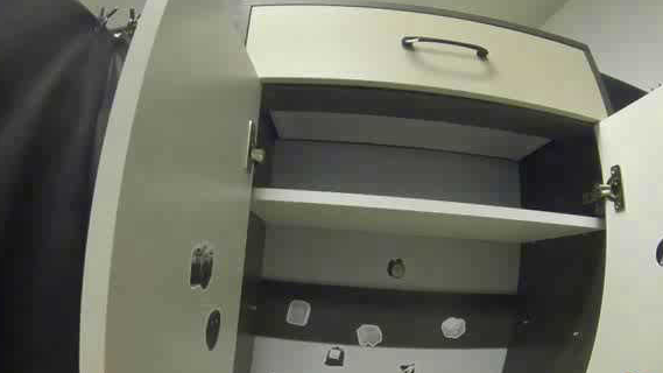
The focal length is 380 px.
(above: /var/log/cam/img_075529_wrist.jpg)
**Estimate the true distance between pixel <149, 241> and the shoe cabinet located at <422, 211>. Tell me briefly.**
Looks like 11.1 inches.

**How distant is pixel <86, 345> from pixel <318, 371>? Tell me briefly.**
Approximately 20.4 inches.

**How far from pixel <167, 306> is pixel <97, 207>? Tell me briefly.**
3.7 inches

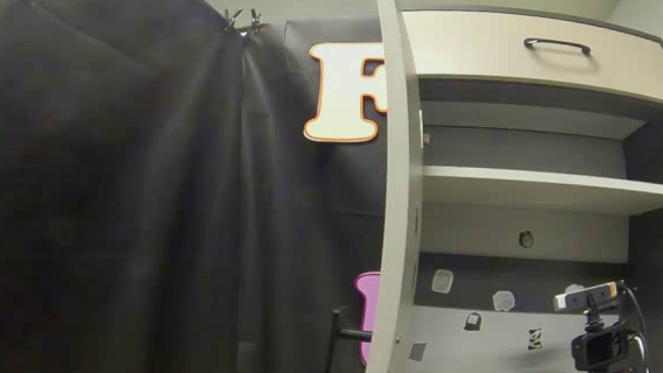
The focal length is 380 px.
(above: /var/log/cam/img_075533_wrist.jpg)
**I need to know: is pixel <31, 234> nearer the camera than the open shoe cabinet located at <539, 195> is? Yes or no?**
yes

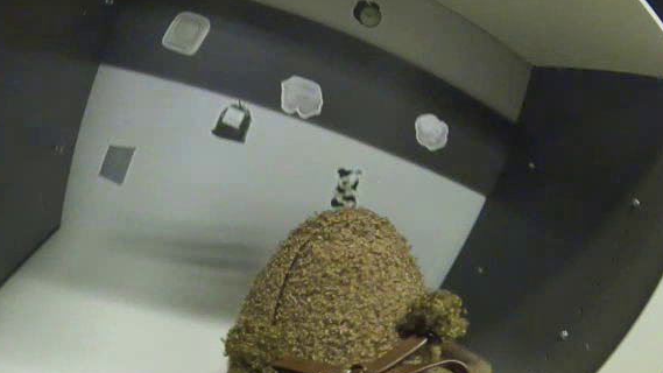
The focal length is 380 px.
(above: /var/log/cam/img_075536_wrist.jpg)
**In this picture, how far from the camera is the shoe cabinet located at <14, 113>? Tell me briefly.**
Close to 6.8 inches.

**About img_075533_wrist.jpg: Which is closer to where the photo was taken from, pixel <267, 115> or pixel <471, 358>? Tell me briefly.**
Going with pixel <471, 358>.

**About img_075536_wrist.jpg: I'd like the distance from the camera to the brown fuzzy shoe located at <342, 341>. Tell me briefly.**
Roughly 4.8 inches from the viewpoint.

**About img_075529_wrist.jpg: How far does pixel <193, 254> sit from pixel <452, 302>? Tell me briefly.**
20.5 inches

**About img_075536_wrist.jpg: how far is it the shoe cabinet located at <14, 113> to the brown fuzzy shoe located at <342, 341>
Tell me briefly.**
roughly 9.6 inches

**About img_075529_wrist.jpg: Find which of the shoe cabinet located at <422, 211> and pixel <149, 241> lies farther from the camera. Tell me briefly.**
Probably the shoe cabinet located at <422, 211>.

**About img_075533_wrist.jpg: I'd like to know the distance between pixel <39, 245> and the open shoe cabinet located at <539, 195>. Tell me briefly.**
27.5 inches or so.

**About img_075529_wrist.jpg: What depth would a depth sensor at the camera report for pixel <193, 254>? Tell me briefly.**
Looks like 9.7 inches.

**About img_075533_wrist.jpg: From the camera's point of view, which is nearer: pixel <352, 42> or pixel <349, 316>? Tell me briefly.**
Looks like pixel <349, 316>.

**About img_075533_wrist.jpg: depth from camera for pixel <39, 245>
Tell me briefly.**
I'd say 13.3 inches.

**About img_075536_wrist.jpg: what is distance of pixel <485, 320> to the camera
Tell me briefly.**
Approximately 15.8 inches.

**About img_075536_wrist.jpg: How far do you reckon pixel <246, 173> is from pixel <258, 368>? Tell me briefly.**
That's roughly 11.5 inches.

